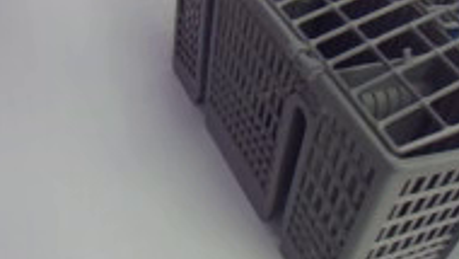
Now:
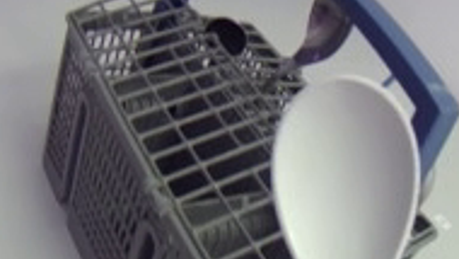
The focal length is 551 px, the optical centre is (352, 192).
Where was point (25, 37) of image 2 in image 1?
out of view
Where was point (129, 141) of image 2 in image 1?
[266, 11]
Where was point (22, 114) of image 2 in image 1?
[145, 26]
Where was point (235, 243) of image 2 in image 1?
[400, 101]
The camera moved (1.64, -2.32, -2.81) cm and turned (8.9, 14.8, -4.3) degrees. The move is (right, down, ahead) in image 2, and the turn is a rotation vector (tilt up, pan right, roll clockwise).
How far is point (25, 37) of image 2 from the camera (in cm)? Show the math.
In image 1: out of view, so can't triangulate
Estimated depth ≈ 44.5 cm
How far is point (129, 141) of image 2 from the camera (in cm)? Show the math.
In image 1: (266, 11)
Lens distortion: too large to triangulate
Estimated depth ≈ 24.1 cm
